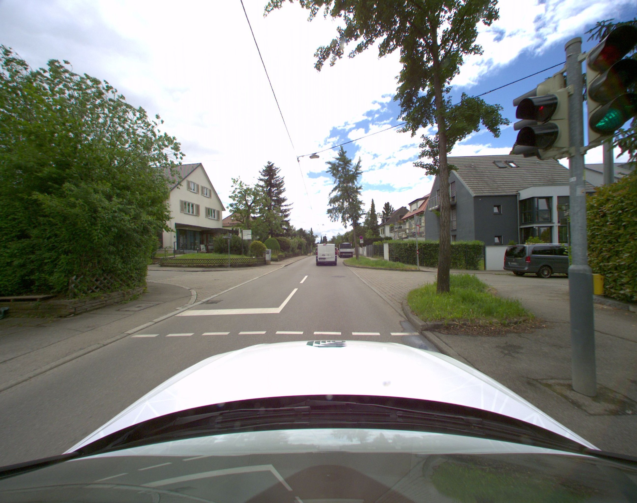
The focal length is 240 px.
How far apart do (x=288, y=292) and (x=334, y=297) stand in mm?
1771

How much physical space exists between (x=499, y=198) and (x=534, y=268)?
1096 centimetres

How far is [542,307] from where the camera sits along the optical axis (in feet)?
17.7

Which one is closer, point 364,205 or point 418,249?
point 418,249

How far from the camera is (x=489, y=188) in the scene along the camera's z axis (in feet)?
72.0

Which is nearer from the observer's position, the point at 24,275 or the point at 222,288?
the point at 24,275

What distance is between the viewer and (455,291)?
213 inches

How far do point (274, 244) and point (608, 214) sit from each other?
95.0ft

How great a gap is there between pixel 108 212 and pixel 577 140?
8.81 m

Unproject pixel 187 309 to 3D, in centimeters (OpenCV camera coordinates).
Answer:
(-365, 159, 640)

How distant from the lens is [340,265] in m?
20.0

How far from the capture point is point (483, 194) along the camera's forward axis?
21.5m

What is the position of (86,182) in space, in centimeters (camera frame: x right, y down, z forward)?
(-629, -178, 634)

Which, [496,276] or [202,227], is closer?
[496,276]

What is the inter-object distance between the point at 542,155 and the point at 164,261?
9.35 m

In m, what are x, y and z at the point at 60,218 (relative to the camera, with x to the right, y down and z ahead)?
(-6.22, -0.74, 5.66)

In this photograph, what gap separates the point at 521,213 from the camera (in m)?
21.4

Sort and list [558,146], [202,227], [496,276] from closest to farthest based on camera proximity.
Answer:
[558,146]
[496,276]
[202,227]

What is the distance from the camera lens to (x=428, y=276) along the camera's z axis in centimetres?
1258

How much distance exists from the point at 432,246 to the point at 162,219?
16488 mm

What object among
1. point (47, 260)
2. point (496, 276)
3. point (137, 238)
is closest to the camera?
point (47, 260)

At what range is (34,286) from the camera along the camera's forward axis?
5852mm

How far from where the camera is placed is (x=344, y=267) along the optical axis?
18031 millimetres
